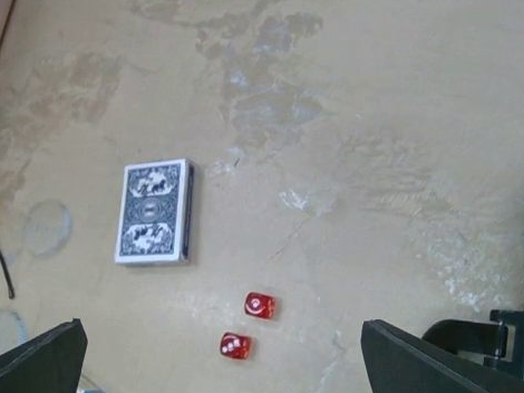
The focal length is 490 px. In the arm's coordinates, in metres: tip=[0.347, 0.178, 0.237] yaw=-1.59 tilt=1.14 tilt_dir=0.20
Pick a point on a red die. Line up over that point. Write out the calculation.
Red die: at (236, 343)
Where the gripper would land: (360, 359)
Error right in the picture ~ -0.087 m
Error up in the picture ~ 0.014 m
Picture right, in the arm's axes = (cos(yaw), sin(yaw)) = (cos(-1.59), sin(-1.59)) = (-0.019, -1.000)
Picture up, in the arm's axes = (-sin(yaw), cos(yaw)) = (1.000, -0.019)
Move = error right * picture right + error up * picture up = -0.087 * (-0.019, -1.000) + 0.014 * (1.000, -0.019) = (0.016, 0.087) m
Target = tip + move = (0.347, 0.178) + (0.016, 0.087) = (0.363, 0.265) m
Length of the move = sqrt(0.016**2 + 0.087**2) = 0.088 m
Already lined up (within 0.02 m)? 0.088 >= 0.02, so no
